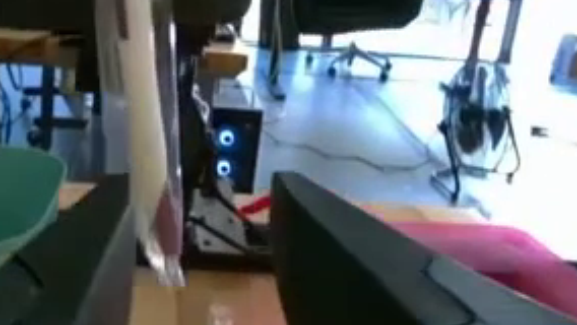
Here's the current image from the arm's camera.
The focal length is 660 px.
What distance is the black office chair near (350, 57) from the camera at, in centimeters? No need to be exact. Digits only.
500
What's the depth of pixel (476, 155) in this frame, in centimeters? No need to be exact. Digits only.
349
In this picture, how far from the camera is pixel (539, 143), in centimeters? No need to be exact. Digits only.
412
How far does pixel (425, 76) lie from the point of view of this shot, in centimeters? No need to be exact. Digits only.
459
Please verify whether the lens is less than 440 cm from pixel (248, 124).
Yes
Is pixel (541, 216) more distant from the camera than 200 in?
No
